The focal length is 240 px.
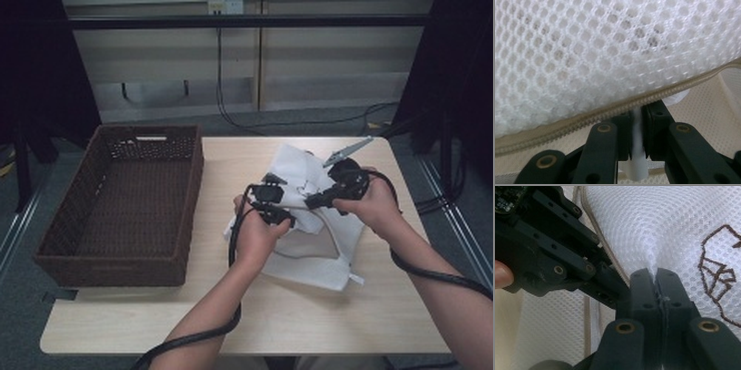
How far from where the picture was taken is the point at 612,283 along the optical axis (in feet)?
0.530

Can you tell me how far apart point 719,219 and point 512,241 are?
0.458 feet

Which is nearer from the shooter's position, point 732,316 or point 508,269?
point 508,269

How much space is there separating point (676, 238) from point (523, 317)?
0.164 meters

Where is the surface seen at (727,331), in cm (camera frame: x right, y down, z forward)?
(3.2, 1.6, 6.9)

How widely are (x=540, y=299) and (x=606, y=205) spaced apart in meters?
0.122

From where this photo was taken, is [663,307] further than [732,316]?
No

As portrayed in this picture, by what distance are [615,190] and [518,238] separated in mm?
88

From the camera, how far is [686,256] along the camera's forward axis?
0.161 metres

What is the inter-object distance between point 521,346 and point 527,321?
2.3cm

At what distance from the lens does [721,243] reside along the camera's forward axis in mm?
168

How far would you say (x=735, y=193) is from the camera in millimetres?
185

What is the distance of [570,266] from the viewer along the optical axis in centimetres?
13.6

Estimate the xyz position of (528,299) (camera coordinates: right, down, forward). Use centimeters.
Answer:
(-8.7, 2.1, 24.2)

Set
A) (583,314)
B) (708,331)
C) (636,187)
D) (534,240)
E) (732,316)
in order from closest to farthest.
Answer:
(708,331)
(534,240)
(732,316)
(636,187)
(583,314)

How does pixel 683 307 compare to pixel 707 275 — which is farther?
pixel 707 275

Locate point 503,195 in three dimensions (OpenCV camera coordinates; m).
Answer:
(-0.054, -0.039, 0.116)

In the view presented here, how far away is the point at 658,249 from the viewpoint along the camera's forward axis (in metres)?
0.149

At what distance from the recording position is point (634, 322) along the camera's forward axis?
76mm

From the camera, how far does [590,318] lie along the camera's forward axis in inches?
8.80

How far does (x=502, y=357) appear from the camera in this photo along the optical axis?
0.767 ft

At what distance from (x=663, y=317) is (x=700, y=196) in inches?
5.00

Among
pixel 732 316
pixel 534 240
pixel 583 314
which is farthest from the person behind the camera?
pixel 583 314
